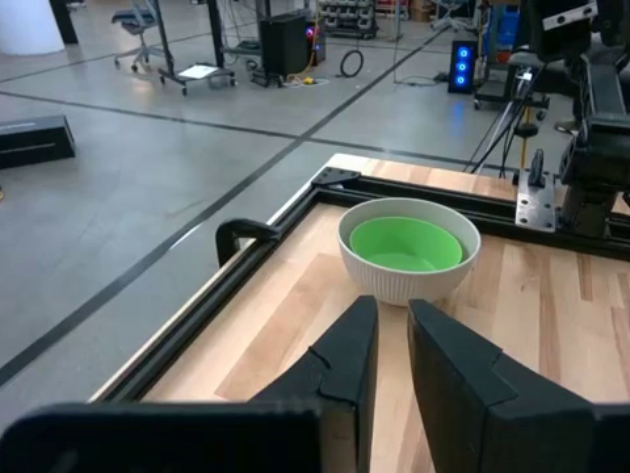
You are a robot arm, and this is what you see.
**Looking across the image horizontally, which side of the green bowl seen at <400, 243> are the gripper fingers on?**
Left.

**Which side should the pale white bowl seen at <395, 287> be moved toward, right or left in this photo, to come in line with the gripper?**
Left.

**Does 17 centimetres of forward motion overshoot the green bowl seen at <400, 243>, in terms of where the gripper's fingertips end up?**
Nope.

